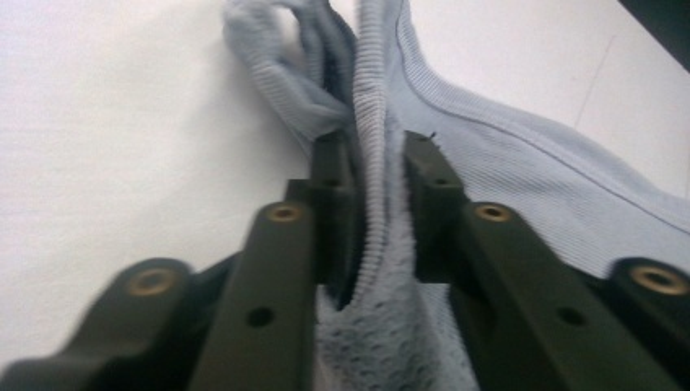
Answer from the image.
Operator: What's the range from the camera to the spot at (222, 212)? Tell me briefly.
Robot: 10.4 centimetres from the camera.
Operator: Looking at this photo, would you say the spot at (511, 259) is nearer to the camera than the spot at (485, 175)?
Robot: Yes
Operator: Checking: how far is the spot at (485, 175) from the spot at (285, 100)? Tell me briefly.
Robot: Approximately 8.9 centimetres.
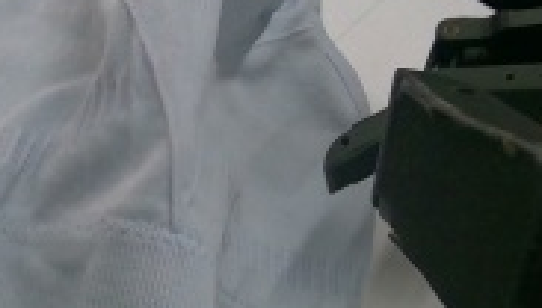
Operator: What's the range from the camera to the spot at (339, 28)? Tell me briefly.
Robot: 42.7 centimetres from the camera.
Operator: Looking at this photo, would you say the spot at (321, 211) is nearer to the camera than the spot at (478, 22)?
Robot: No
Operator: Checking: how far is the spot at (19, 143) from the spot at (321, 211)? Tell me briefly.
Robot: Approximately 12.8 centimetres.
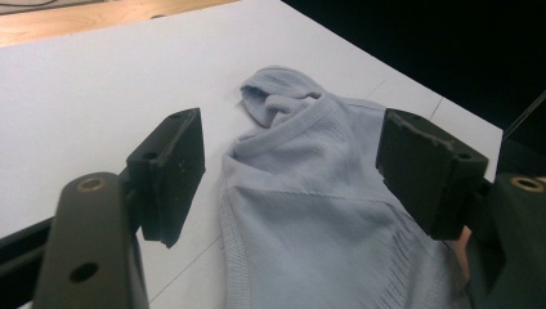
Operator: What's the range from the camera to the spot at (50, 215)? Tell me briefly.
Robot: 19.3 centimetres from the camera.
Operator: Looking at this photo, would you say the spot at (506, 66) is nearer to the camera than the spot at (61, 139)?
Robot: No
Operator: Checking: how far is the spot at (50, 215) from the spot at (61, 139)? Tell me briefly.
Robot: Approximately 7.2 centimetres.
